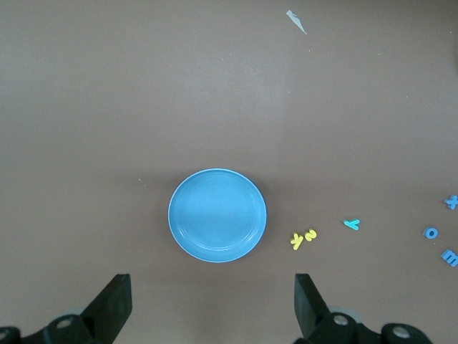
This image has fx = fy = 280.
how far ahead along the gripper direction is the blue plate at (216, 216)
16.1 inches

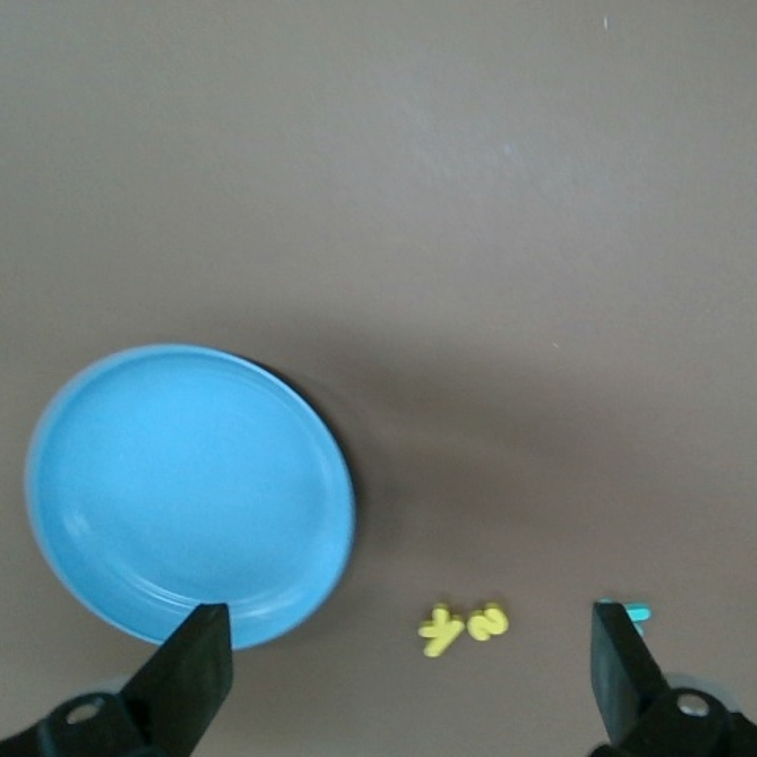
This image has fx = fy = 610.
how far ahead along the gripper direction is the blue plate at (186, 491)
8.8 inches

